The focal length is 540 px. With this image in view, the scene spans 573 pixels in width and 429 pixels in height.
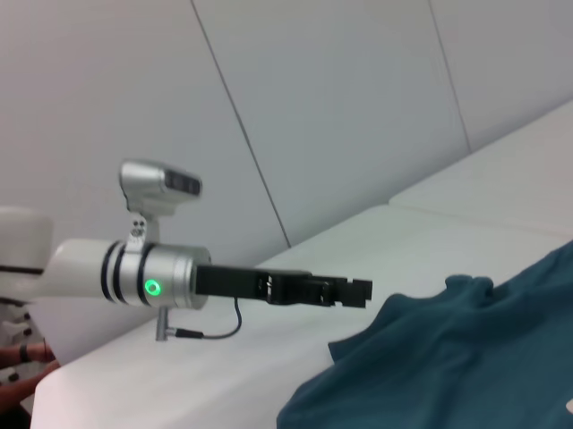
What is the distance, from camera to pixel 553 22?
3.325 feet

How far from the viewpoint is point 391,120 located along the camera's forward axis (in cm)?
94.9

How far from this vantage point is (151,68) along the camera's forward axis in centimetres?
79.4

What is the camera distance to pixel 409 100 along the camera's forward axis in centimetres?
95.2

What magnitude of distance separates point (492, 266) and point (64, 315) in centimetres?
61.1

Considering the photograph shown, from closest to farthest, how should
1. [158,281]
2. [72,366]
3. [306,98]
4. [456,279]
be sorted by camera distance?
1. [158,281]
2. [456,279]
3. [72,366]
4. [306,98]

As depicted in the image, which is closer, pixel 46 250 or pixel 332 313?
pixel 46 250

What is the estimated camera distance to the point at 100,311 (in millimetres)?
837

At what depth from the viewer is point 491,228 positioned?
0.668 metres

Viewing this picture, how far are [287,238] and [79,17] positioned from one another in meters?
0.460

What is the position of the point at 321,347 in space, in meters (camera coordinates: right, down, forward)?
(0.031, 0.136, 0.564)

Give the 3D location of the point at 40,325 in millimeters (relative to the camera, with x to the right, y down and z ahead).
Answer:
(-373, 163, 814)

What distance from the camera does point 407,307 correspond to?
53.3 cm

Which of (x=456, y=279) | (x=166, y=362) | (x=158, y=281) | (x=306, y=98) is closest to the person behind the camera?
(x=158, y=281)

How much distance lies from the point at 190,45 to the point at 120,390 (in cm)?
48.9

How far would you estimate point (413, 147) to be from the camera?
97.6cm

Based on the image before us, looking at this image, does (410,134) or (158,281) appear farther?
(410,134)

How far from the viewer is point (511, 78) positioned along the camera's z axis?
1012 millimetres

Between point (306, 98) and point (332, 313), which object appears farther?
point (306, 98)

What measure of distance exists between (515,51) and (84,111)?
0.753 m

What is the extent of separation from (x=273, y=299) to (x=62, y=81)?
49.1 cm

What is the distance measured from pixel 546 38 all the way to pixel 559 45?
0.032 m

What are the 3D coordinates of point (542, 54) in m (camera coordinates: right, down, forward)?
(0.466, -0.302, 1.021)
